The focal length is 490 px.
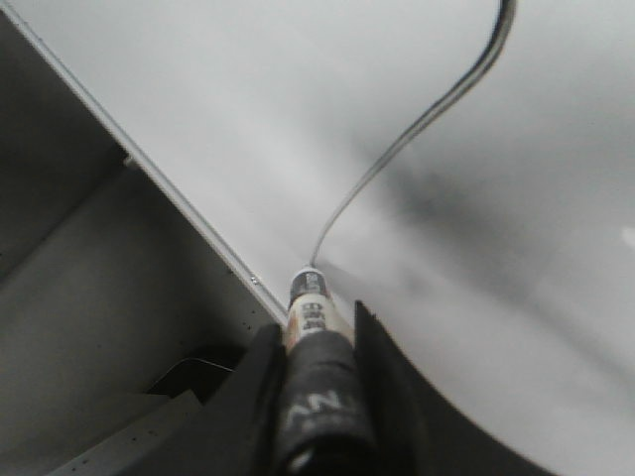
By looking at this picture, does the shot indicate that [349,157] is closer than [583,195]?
No

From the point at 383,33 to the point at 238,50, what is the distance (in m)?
0.073

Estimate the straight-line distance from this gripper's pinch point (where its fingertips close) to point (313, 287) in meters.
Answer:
0.034

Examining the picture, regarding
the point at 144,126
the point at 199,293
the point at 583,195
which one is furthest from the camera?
the point at 199,293

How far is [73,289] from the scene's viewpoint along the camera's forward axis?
109.4 cm

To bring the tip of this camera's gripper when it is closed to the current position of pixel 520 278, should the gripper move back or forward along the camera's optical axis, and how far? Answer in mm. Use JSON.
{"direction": "forward", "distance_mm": 25}

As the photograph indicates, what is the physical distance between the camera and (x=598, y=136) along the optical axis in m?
0.105

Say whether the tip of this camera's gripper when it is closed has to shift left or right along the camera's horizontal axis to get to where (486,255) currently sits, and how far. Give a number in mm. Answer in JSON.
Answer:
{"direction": "right", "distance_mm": 49}

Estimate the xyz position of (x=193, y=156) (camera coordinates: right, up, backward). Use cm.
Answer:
(-6.7, 3.9, -27.2)

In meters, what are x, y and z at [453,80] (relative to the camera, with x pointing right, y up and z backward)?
(0.035, 0.037, -0.124)

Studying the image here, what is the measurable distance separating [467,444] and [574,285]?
8.0 centimetres

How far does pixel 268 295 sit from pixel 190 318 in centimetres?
77.9

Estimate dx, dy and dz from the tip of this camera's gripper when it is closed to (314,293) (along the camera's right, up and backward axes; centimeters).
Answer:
(-0.3, 1.3, -2.5)

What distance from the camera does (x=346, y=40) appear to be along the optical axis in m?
0.143

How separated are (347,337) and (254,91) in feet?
0.396

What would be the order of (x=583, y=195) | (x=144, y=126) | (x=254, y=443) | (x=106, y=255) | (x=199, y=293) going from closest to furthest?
(x=254, y=443) → (x=583, y=195) → (x=144, y=126) → (x=199, y=293) → (x=106, y=255)

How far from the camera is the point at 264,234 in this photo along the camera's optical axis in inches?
10.13

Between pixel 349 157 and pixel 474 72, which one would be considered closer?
pixel 474 72

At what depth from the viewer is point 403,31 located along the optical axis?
12.7 cm

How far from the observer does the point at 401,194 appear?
161 mm

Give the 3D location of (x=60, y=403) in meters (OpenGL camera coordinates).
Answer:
(-0.521, -0.362, -1.011)

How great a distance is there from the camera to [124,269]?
1.079m

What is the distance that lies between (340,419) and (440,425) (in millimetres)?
15

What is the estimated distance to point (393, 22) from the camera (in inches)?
5.04

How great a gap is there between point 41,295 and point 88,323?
5.51 inches

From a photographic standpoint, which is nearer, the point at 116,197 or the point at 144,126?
the point at 144,126

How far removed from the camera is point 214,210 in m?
0.292
